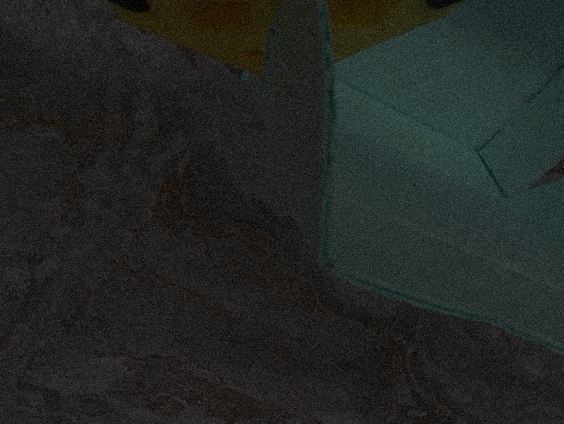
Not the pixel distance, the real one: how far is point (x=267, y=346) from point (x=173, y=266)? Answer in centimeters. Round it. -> 8
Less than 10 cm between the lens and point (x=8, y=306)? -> no
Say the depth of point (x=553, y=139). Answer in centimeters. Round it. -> 18
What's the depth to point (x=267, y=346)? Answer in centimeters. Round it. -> 26
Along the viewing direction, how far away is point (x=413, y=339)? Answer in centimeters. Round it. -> 28
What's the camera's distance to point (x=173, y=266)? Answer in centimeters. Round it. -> 23
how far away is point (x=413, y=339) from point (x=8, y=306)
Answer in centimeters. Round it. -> 25
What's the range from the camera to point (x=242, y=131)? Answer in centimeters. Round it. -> 21
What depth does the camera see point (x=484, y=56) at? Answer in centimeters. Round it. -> 19
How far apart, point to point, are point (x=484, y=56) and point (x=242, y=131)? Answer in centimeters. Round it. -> 12
